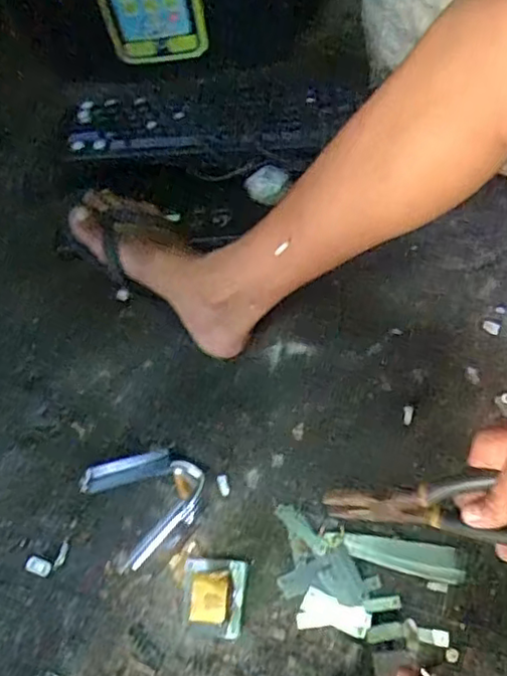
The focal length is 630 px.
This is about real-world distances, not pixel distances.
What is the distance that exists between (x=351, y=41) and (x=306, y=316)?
48.7cm

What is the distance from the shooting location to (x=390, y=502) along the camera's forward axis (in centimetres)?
46.1

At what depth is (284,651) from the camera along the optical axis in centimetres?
61.4

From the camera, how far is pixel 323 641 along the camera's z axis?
61.5cm

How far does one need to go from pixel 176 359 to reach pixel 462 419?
31.9cm

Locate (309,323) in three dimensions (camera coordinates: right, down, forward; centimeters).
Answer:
(6.5, -1.7, 73.6)

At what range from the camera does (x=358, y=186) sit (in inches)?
19.60

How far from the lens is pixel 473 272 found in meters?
0.749

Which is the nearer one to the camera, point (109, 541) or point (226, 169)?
point (109, 541)

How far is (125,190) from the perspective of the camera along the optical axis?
752 millimetres

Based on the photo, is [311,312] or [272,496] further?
[311,312]

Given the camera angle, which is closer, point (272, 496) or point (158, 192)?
point (272, 496)

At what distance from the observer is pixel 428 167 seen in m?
0.458

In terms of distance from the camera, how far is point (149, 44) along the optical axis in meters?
0.813

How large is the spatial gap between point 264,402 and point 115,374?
170mm

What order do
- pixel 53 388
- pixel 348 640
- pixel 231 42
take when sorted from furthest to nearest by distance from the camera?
pixel 231 42 > pixel 53 388 > pixel 348 640

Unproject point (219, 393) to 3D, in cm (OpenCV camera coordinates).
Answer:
(-3.7, 6.1, 70.8)

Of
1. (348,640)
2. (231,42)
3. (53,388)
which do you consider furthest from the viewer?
(231,42)

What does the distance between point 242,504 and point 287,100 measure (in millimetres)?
482

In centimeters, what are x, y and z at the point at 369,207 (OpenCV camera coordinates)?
(9.4, -10.6, 50.6)

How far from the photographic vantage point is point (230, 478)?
679 millimetres

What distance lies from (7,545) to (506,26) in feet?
2.120

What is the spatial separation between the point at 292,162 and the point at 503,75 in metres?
0.378
